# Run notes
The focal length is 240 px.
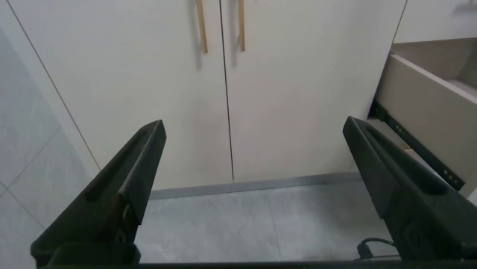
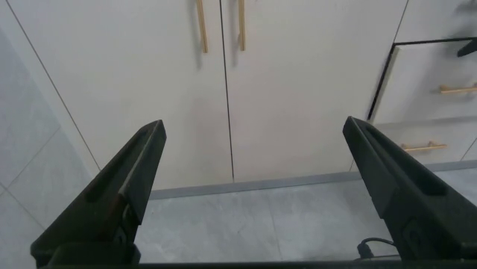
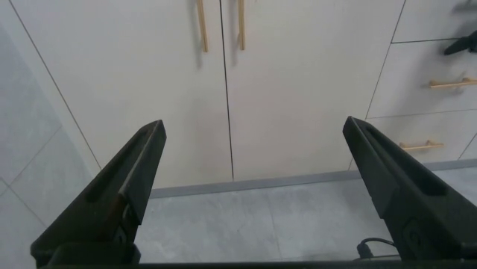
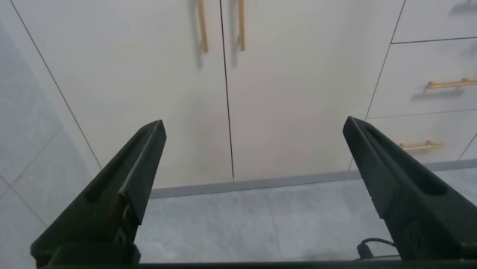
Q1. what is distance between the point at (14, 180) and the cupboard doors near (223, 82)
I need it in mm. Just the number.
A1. 484

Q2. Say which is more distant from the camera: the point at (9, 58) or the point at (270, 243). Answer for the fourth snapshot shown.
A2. point at (270, 243)

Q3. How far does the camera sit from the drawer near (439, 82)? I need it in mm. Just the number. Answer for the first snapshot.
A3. 491

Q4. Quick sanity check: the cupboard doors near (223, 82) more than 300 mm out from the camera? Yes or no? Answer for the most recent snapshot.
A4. Yes

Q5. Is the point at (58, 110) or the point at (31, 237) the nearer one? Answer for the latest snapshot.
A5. point at (31, 237)

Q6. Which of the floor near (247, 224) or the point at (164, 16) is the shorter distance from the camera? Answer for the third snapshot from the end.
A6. point at (164, 16)

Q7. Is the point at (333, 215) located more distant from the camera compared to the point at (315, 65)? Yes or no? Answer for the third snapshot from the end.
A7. Yes

